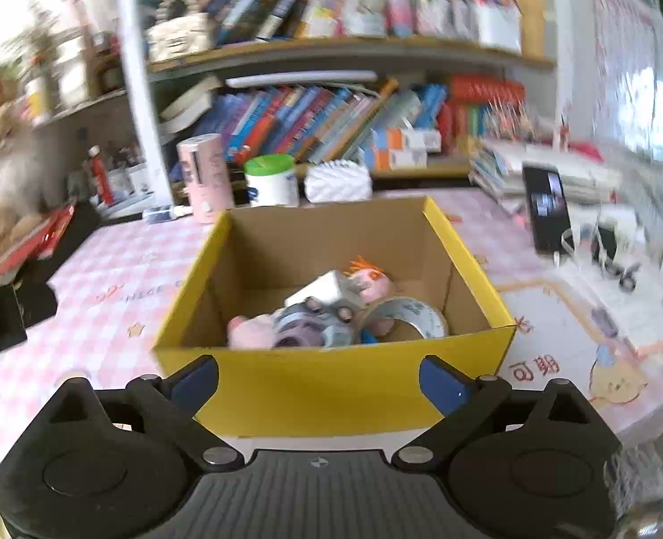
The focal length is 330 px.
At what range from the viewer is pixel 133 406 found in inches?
2.84

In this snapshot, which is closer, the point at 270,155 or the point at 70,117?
the point at 270,155

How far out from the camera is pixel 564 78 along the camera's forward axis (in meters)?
0.541

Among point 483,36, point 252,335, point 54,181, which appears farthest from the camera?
point 54,181

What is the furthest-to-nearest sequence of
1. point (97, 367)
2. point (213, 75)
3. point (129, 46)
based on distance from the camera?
point (213, 75) > point (129, 46) > point (97, 367)

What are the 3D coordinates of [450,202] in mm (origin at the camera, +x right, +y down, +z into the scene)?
(237, -134, 626)

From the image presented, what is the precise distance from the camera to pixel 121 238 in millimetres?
589

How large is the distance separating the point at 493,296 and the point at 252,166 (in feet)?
1.547

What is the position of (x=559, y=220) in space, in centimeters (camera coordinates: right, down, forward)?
(36.7, -8.0, 44.1)

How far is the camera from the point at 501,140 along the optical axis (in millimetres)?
670

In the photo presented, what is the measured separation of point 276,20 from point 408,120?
0.364 m

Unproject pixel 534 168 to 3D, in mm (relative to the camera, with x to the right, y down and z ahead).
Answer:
(349, -174, 476)

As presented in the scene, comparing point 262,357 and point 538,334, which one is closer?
point 262,357

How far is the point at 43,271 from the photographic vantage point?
1.551ft

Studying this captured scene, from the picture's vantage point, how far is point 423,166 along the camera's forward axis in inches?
27.17

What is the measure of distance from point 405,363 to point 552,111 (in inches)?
31.14

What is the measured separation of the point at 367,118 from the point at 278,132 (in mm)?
194

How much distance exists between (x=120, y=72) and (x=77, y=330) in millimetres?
592

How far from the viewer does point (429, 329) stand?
303 mm

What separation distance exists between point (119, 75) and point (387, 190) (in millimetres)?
681

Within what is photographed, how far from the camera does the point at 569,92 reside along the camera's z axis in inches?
21.92

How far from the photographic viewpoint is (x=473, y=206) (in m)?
0.609

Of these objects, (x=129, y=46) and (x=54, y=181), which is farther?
(x=54, y=181)
